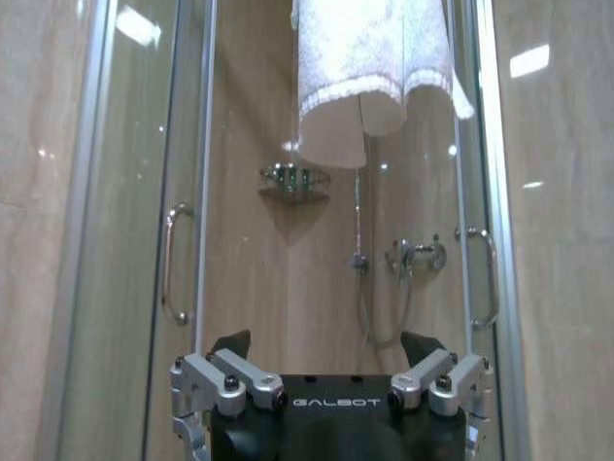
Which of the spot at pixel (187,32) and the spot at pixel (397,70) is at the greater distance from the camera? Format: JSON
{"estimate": "spot at pixel (187,32)"}

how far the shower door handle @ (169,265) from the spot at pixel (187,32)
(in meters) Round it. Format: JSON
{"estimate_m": 0.34}

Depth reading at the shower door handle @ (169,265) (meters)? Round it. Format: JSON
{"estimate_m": 0.52}

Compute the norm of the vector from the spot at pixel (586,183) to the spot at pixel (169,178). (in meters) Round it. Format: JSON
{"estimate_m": 1.07}

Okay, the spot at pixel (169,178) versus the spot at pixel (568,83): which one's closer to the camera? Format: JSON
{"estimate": "spot at pixel (169,178)"}

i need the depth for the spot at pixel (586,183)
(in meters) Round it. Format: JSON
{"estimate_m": 0.87}

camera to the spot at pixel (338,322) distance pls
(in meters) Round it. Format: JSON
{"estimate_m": 1.27}

